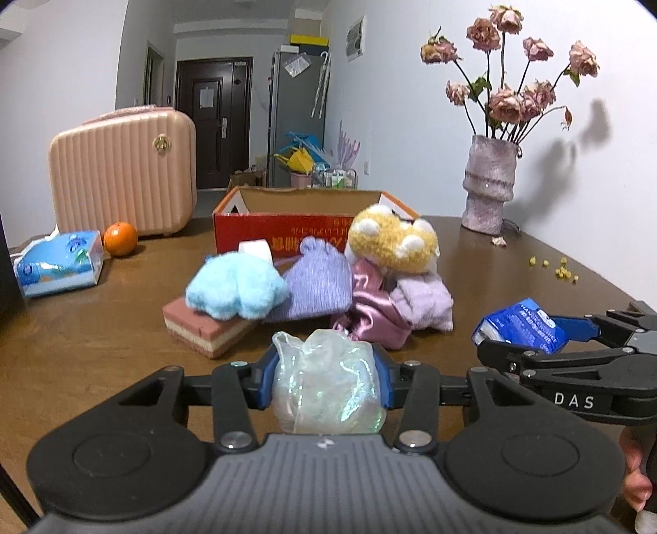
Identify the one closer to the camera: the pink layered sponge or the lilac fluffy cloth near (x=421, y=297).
the pink layered sponge
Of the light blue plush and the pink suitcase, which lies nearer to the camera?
the light blue plush
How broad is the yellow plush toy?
5.8 cm
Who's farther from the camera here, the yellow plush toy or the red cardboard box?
the red cardboard box
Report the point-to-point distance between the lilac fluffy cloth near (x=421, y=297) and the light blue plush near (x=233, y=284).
18.5 cm
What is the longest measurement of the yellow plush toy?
9.8 cm
